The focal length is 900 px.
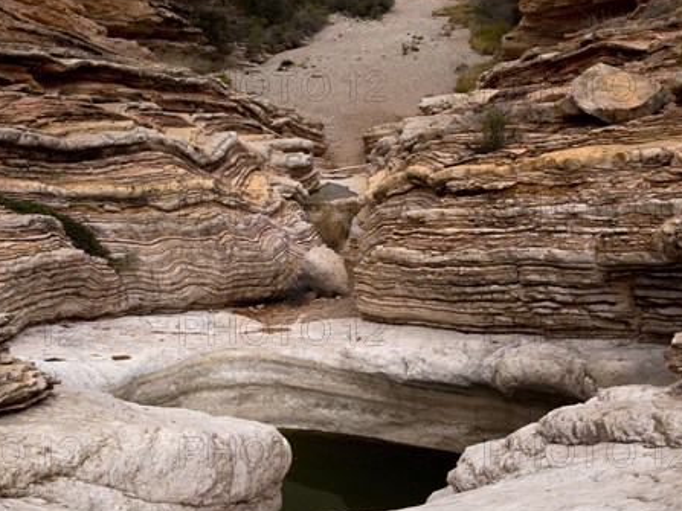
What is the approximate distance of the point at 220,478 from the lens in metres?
7.64

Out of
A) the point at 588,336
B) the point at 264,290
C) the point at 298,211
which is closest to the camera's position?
the point at 588,336

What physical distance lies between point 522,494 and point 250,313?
785cm

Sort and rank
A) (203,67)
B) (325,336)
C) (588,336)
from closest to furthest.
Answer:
(588,336), (325,336), (203,67)

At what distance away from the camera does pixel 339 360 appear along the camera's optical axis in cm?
1110

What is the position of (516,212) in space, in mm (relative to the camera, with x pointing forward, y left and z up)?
(10512, -2042, 498)

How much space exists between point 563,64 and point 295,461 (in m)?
8.20

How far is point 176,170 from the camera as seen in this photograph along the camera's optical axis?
13.7 m

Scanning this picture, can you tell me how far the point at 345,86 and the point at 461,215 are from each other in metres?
17.6

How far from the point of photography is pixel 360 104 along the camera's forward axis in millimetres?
26876

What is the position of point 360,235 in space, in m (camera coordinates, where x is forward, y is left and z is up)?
(13.60, -0.30, 0.30)

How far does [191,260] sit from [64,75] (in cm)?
456

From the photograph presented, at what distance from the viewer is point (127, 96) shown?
1558 centimetres

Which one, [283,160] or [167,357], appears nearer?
[167,357]

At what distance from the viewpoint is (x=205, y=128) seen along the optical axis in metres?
16.4

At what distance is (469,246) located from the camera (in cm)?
1079

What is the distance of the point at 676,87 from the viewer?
10.4m

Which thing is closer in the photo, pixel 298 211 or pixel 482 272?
pixel 482 272

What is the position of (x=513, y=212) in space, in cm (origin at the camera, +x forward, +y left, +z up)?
(1054, -201, 50)

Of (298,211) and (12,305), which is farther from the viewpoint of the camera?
(298,211)

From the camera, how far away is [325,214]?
57.2 ft

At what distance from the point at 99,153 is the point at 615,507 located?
32.8 ft

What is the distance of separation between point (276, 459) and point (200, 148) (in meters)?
7.78
